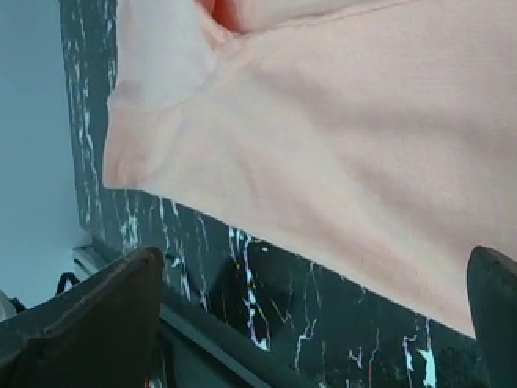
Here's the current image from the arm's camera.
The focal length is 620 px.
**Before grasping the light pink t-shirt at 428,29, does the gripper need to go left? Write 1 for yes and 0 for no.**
0

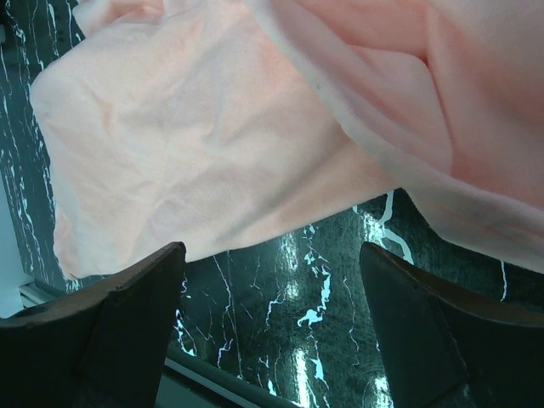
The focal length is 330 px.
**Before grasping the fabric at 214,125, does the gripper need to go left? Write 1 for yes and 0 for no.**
1

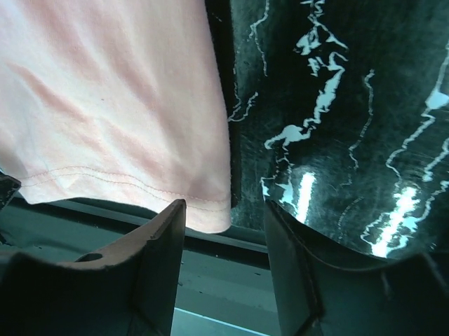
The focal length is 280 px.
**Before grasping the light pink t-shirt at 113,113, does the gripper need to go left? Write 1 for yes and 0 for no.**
1

